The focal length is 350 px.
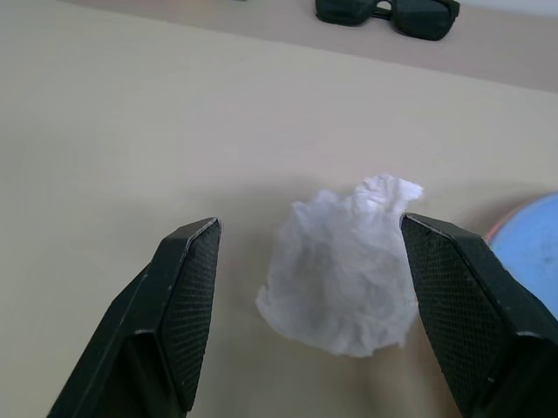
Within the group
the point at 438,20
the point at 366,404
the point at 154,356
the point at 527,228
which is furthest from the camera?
the point at 438,20

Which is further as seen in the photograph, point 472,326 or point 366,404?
point 366,404

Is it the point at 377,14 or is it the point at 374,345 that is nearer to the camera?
the point at 374,345

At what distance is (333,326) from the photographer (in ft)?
0.429

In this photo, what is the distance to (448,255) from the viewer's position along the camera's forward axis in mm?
74

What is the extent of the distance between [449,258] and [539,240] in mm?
110

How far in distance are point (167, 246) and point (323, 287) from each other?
0.267 feet

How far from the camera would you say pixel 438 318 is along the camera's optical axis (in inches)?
3.04

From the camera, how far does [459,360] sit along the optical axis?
0.226 ft

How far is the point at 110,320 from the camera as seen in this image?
62mm

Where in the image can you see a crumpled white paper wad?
(344, 271)

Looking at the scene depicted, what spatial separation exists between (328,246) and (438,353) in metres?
0.076

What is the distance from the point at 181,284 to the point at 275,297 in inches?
2.88

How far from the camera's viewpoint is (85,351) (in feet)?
0.191

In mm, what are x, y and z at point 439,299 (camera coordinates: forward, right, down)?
(77, 37, 20)

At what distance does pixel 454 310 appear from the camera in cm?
7.1

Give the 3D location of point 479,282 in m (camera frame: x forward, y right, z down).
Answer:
(0.065, 0.039, 0.014)

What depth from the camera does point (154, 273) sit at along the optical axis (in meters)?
0.068
